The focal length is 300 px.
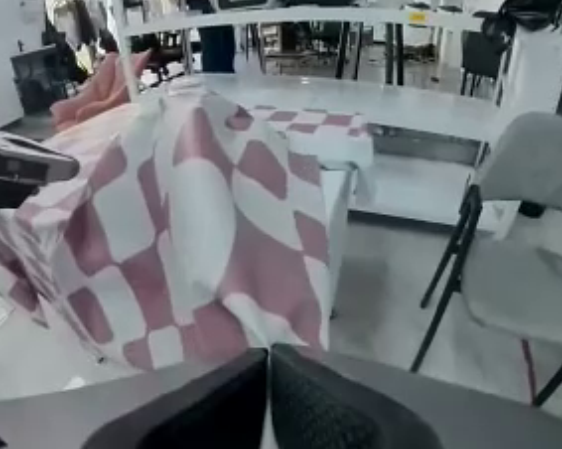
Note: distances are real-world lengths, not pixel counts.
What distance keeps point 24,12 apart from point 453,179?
16.877 ft

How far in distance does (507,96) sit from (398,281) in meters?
1.18

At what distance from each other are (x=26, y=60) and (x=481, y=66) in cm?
488.0

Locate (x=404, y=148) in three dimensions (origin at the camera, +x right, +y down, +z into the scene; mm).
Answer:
(788, -478, 1797)

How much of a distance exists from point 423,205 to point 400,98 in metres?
0.55

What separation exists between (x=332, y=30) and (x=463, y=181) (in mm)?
3655

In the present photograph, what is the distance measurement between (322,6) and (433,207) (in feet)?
3.46

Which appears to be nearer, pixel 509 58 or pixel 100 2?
pixel 509 58

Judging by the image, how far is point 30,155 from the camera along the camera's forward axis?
249mm

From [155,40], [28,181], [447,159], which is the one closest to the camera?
[28,181]

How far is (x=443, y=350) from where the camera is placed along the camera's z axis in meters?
1.00

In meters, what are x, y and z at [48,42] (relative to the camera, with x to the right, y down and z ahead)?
(-3.295, -2.509, 3.125)

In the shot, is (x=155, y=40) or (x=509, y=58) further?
(x=155, y=40)

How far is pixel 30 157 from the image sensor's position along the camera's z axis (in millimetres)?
249

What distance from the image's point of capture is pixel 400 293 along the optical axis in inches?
48.18

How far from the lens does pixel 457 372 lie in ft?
3.05

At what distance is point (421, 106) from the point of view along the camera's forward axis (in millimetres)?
1272

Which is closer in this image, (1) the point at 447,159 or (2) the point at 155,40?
(1) the point at 447,159

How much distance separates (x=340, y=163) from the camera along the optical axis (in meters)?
0.54

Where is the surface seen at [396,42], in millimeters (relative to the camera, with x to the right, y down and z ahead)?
(853, -1312, 1886)

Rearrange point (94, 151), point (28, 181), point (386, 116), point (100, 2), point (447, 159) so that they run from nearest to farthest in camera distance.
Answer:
point (28, 181) → point (94, 151) → point (386, 116) → point (447, 159) → point (100, 2)

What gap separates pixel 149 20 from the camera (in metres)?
1.19

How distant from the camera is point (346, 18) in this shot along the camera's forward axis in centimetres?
95.8
